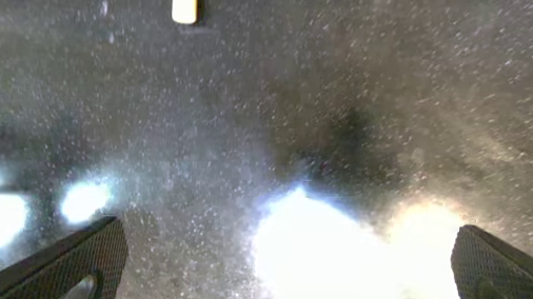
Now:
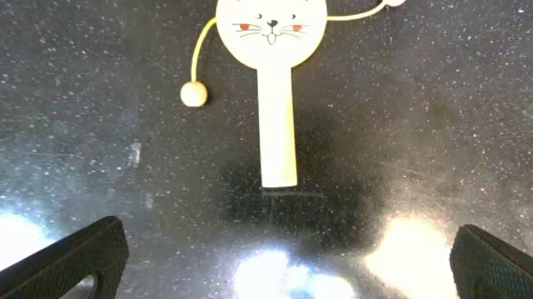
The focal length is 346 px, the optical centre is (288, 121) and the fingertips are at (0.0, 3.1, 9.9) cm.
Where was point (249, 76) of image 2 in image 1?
out of view
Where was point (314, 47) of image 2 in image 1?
out of view
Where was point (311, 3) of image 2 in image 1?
out of view
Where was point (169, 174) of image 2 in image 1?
[124, 21]
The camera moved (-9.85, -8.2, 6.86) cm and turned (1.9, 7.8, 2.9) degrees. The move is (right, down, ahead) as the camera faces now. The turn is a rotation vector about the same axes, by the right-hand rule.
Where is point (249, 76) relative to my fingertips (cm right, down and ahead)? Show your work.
Match in image 1: out of view, so can't triangulate
Depth by eye: about 16.4 cm
Right of the camera = (x - centre x) * depth / focal length = (249 - 288) * 16.4 / 346 = -1.8 cm
Down from the camera = (y - centre y) * depth / focal length = (76 - 121) * 16.4 / 346 = -2.1 cm
Offset = (right, down, depth) - fingertips = (-1.8, -2.1, 16.4) - (0.0, 3.1, 9.9) = (-1.8, -5.2, 6.5) cm
Is that point where the fingertips would close? no
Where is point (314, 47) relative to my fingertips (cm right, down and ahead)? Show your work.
Match in image 1: out of view, so can't triangulate
Depth by eye: about 15.5 cm
Right of the camera = (x - centre x) * depth / focal length = (314 - 288) * 15.5 / 346 = 1.2 cm
Down from the camera = (y - centre y) * depth / focal length = (47 - 121) * 15.5 / 346 = -3.3 cm
Offset = (right, down, depth) - fingertips = (1.2, -3.3, 15.5) - (0.0, 3.1, 9.9) = (1.2, -6.4, 5.6) cm
Is that point where the fingertips would close? no
